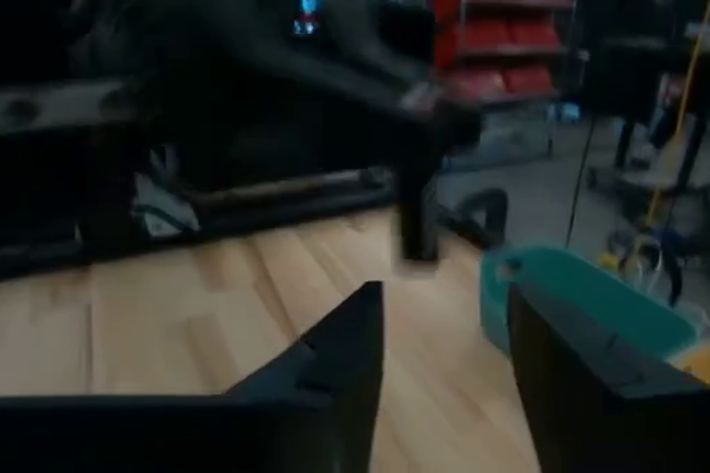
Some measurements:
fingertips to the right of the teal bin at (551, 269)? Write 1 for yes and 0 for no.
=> 0
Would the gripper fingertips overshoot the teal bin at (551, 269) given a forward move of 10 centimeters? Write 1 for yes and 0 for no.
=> 0
